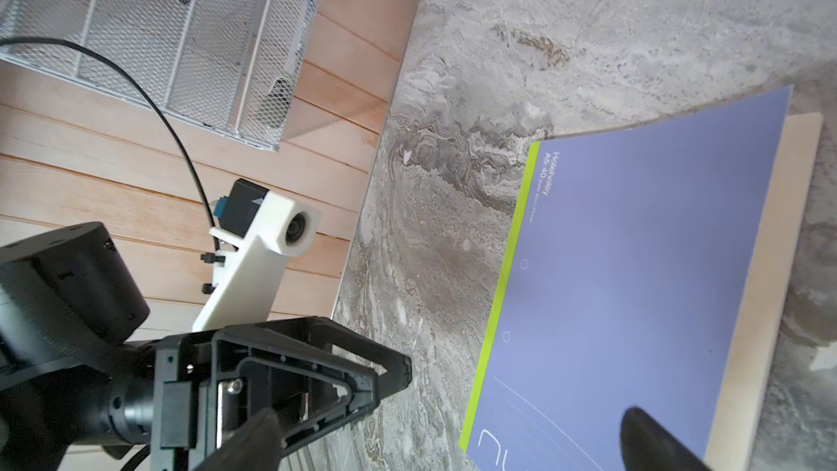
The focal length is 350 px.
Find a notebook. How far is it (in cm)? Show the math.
Position in the image: (658, 214)
Edge pixels: (499, 280), (773, 341)
Size in the image = √((773 − 499)² + (341 − 280)²) = 281 px
True size ≈ 15.4 cm
Depth = focal length × true size ÷ size in the image = 350 × 15.4 ÷ 281 = 19.2 cm
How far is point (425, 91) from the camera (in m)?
0.45
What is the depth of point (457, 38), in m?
0.41
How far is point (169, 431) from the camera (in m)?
0.15
